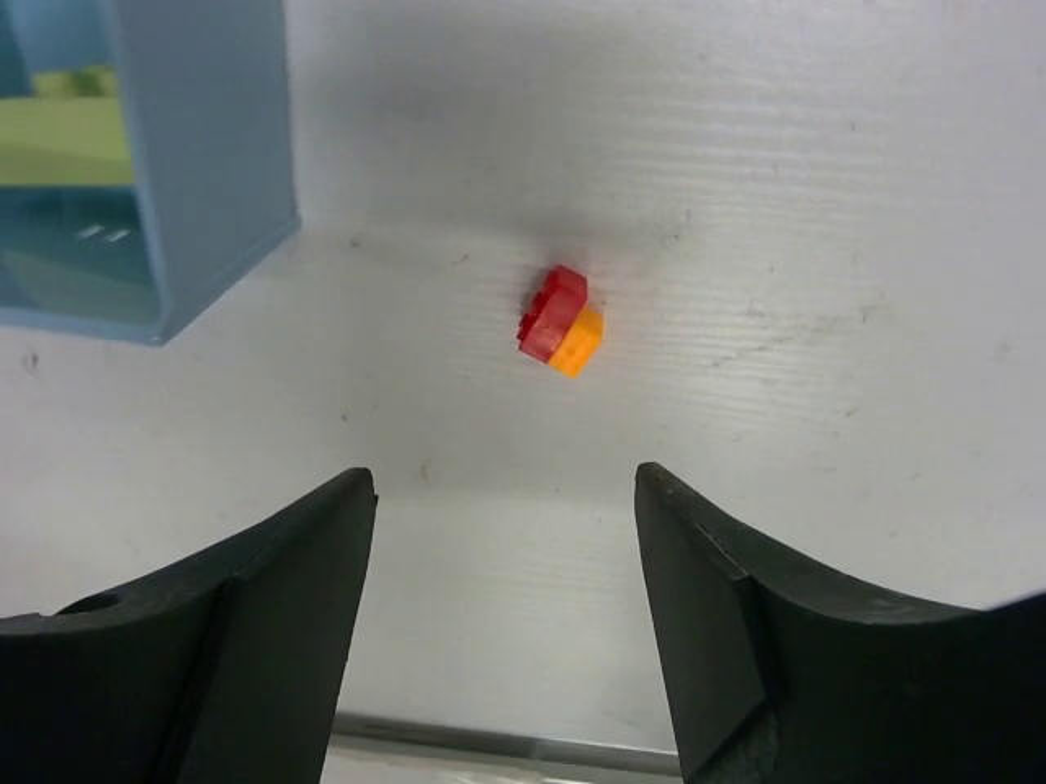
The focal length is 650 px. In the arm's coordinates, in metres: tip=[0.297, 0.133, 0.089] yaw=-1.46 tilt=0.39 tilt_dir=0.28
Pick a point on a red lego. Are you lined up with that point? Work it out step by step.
Red lego: pixel (561, 298)
Going straight down, the gripper lands at: (524, 358)
Gap right in the image ≈ 0.012 m
Gap up in the image ≈ 0.026 m
Image right, in the arm's axes = (cos(yaw), sin(yaw)) = (cos(-1.46), sin(-1.46)) = (0.111, -0.994)
Image up, in the arm's axes = (-sin(yaw), cos(yaw)) = (0.994, 0.111)
Move = gap right × image right + gap up × image up = 0.012 × (0.111, -0.994) + 0.026 × (0.994, 0.111) = (0.027, -0.009) m
Goal = tip + move = (0.297, 0.133) + (0.027, -0.009) = (0.324, 0.124) m
Distance to move = √(0.027² + (-0.009)²) = 0.028 m
Lined up (within 0.02 m)? 0.028 ≥ 0.02, so no
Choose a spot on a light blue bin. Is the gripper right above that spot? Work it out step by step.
Light blue bin: pixel (107, 260)
Going straight down, the gripper lands at: (524, 358)
Gap right in the image ≈ -0.092 m
Gap up in the image ≈ 0.047 m
Image right, in the arm's axes = (cos(yaw), sin(yaw)) = (cos(-1.46), sin(-1.46)) = (0.111, -0.994)
Image up, in the arm's axes = (-sin(yaw), cos(yaw)) = (0.994, 0.111)
Move = gap right × image right + gap up × image up = -0.092 × (0.111, -0.994) + 0.047 × (0.994, 0.111) = (0.037, 0.097) m
Goal = tip + move = (0.297, 0.133) + (0.037, 0.097) = (0.334, 0.230) m
Distance to move = √(0.037² + 0.097²) = 0.104 m
Lined up (within 0.02 m)? 0.104 ≥ 0.02, so no
